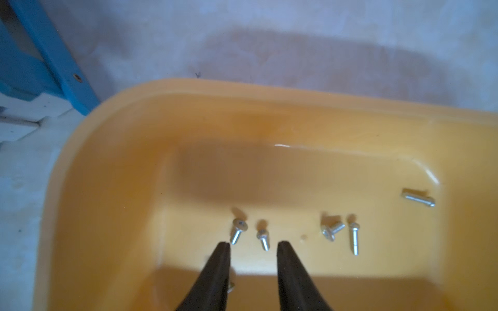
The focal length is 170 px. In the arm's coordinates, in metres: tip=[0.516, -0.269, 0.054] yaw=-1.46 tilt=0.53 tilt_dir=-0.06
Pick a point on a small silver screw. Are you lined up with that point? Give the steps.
Small silver screw: at (261, 235)
Spot straight below the gripper: (247, 229)
Offset right in the image ≈ 0.011 m
Offset up in the image ≈ -0.004 m
Image right, in the arm's axes = (cos(yaw), sin(yaw)) = (cos(-1.46), sin(-1.46)) = (0.111, -0.994)
Image up, in the arm's axes = (-sin(yaw), cos(yaw)) = (0.994, 0.111)
Move = offset right × image right + offset up × image up = 0.011 × (0.111, -0.994) + (-0.004) × (0.994, 0.111) = (-0.003, -0.011) m
New position = tip + move = (0.516, -0.269) + (-0.003, -0.011) = (0.513, -0.280) m
Distance to move = √((-0.003)² + (-0.011)²) = 0.011 m
Lined up (within 0.02 m)? 0.011 < 0.02, so yes
